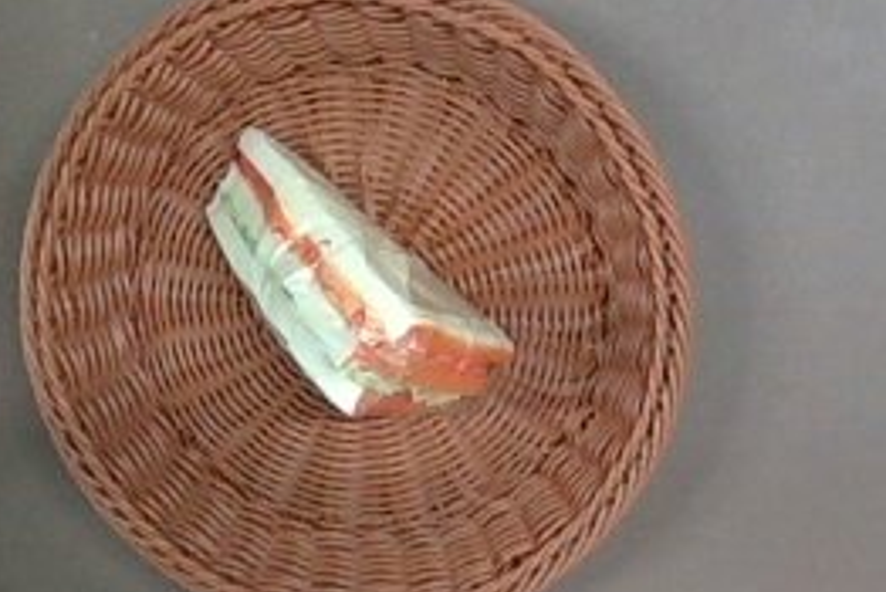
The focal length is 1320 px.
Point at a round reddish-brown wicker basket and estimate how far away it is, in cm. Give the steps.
Position in the image: (136, 431)
Edges: (21, 301), (691, 301)
Span in the image = 691 − 21 = 670 px
Actual span ≈ 29.1 cm
Distance = focal length × actual span / span in the image = 1320 × 29.1 / 670 = 57.3 cm
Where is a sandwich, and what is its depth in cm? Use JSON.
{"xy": [350, 279], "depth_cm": 51.5}
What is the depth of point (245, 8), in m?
0.543
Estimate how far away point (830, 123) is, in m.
0.605
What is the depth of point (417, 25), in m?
0.556
